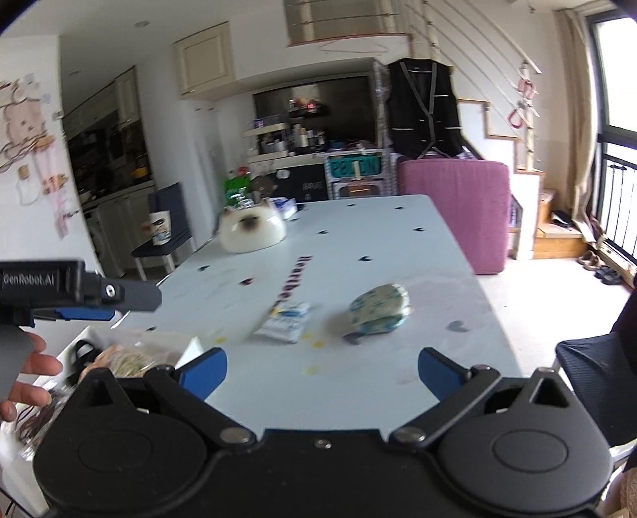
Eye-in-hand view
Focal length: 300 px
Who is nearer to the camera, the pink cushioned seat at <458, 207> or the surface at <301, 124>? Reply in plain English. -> The pink cushioned seat at <458, 207> and the surface at <301, 124> differ in depth, and the closer of them is the pink cushioned seat at <458, 207>.
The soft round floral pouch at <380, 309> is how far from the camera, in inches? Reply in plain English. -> From the lens, the soft round floral pouch at <380, 309> is about 16 inches away.
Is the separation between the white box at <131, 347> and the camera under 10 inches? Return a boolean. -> False
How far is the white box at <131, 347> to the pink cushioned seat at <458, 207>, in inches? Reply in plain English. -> A string stretched from the white box at <131, 347> to the pink cushioned seat at <458, 207> would measure 71 inches.
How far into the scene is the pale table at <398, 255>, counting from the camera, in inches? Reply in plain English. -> The distance from the camera to the pale table at <398, 255> comes out to 24 inches.
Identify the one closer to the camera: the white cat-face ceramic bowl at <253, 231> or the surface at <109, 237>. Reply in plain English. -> Weighing the white cat-face ceramic bowl at <253, 231> against the surface at <109, 237> for camera distance, the nearer is the white cat-face ceramic bowl at <253, 231>.
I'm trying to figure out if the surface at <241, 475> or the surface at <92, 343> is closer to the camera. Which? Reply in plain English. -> Between the surface at <241, 475> and the surface at <92, 343>, the one that comes first in depth is the surface at <241, 475>.
